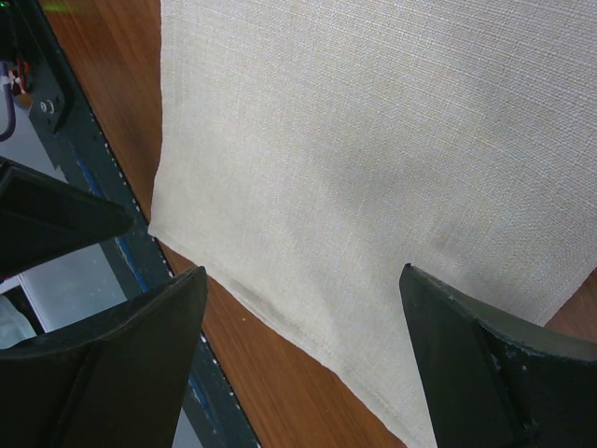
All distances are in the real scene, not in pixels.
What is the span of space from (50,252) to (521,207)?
0.857 ft

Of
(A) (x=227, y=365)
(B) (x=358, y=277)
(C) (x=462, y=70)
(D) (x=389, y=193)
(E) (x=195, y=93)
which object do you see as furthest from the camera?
(A) (x=227, y=365)

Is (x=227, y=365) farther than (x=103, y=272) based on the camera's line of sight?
No

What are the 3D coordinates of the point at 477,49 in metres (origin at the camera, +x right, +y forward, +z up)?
(0.062, 0.132, 0.066)

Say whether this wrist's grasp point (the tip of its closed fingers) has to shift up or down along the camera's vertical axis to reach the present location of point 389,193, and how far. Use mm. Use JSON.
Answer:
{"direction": "up", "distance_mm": 35}

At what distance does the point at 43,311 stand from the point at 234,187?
64.6 centimetres

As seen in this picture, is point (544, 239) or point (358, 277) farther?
point (358, 277)

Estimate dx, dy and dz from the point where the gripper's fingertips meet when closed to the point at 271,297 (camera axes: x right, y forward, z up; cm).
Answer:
(-2.1, 9.6, -2.7)

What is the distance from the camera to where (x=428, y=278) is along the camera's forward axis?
125 mm

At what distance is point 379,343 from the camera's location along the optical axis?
20.3cm

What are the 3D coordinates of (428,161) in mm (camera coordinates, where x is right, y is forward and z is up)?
(52, 156, 29)

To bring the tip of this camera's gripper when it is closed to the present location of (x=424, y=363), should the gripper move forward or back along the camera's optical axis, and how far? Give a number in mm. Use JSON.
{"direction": "back", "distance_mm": 29}

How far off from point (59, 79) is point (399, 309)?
0.36 meters

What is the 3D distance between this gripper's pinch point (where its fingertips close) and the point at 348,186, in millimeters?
57

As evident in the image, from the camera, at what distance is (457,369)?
0.309ft

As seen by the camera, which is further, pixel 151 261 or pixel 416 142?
pixel 151 261

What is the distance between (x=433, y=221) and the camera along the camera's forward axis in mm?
163

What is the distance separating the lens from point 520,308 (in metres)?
0.15

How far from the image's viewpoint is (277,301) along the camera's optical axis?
0.799ft

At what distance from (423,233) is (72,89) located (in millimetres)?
344

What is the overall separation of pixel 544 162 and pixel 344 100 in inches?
3.39

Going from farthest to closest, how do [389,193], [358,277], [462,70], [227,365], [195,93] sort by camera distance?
[227,365] → [195,93] → [358,277] → [389,193] → [462,70]

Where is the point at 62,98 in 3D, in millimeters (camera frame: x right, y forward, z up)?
(-225, 335, 121)

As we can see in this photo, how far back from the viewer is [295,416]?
0.29 meters

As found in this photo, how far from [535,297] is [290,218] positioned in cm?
12.7

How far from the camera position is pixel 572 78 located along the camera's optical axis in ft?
0.39

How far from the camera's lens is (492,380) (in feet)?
0.25
